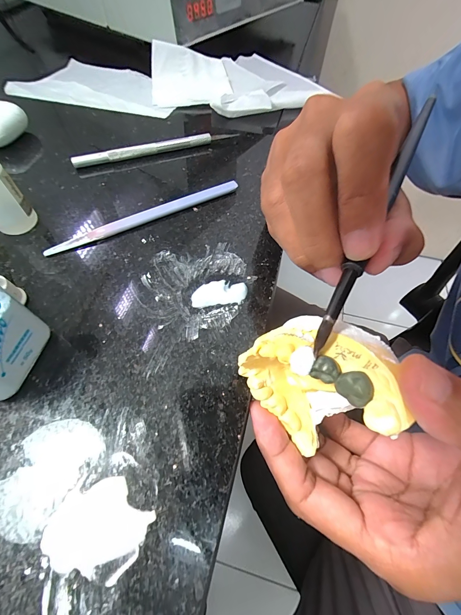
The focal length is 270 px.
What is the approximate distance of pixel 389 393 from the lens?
0.09 meters

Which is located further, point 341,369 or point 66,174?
point 66,174

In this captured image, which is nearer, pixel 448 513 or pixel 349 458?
pixel 448 513

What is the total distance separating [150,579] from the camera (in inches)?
3.86

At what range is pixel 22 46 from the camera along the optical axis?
49.4cm

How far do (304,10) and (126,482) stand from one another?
78.0cm

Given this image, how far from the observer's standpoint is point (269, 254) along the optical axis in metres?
0.18

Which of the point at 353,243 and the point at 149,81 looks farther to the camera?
the point at 149,81

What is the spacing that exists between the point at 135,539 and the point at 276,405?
0.248 ft

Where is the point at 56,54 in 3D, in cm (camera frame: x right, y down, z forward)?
(-30.3, -44.0, 47.7)

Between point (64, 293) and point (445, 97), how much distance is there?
1.162 feet

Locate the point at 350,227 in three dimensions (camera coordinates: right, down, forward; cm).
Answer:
(4.6, -3.1, 10.5)

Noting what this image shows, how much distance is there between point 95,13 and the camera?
349 mm

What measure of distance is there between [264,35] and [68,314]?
583mm

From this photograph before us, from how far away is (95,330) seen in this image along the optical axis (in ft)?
0.49

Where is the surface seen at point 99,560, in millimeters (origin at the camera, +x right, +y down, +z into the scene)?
(-48, 93, 100)

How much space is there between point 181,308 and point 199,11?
42.4 cm

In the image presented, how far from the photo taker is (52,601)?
95mm

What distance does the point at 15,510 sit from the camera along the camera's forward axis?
0.352 feet

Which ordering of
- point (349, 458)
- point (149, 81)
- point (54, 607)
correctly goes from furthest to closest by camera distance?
point (149, 81)
point (349, 458)
point (54, 607)

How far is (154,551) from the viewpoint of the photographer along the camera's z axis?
0.10 meters

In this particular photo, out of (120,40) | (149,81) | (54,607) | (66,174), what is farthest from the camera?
(120,40)

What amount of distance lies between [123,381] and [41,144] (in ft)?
0.78
